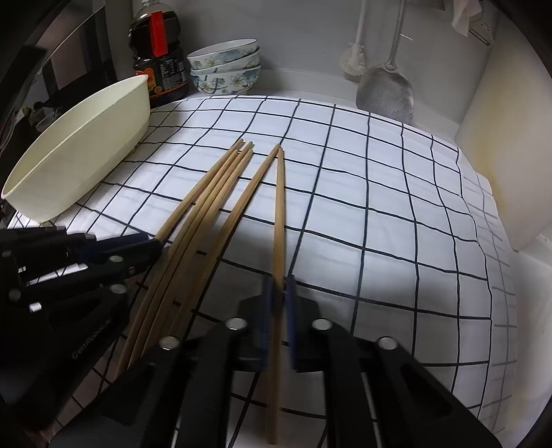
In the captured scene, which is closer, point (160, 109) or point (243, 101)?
point (243, 101)

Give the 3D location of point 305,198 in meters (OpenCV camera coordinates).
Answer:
(0.023, -0.029, 0.169)

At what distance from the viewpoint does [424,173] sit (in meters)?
0.20

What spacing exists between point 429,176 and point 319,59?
27.5cm

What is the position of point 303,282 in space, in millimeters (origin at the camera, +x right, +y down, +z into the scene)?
(16, 30, 131)

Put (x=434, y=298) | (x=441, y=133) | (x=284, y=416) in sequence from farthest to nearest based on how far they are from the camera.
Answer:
(x=441, y=133)
(x=434, y=298)
(x=284, y=416)

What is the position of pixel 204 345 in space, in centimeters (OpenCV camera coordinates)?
(-2.6, 3.9, 6.5)

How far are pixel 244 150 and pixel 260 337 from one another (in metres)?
0.18

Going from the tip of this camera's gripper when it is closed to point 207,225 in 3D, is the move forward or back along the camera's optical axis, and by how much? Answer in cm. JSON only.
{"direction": "forward", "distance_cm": 2.0}

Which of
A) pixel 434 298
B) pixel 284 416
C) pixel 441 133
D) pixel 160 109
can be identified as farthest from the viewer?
pixel 441 133

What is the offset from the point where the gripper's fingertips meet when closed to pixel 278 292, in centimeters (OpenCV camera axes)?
(0.0, -0.2, -0.5)

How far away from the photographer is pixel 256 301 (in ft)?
0.32

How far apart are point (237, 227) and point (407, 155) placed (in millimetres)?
215

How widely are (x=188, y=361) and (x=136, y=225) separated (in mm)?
134

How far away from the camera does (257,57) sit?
242 mm

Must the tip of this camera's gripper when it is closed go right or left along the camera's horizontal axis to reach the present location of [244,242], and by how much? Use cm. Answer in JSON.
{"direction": "left", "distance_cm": 2.4}

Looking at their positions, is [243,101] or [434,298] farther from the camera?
[243,101]

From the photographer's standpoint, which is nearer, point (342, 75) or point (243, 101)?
point (243, 101)

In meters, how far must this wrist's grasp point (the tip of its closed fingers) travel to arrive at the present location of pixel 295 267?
0.02

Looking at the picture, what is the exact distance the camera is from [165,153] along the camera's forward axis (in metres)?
0.20

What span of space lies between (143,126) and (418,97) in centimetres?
46.0

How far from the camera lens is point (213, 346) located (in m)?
0.07

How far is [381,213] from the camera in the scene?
16.4 cm

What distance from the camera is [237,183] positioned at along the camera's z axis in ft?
0.58

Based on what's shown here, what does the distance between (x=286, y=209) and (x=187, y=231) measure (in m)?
0.08

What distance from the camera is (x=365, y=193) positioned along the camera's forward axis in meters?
0.17

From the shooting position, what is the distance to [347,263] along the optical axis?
0.14 meters
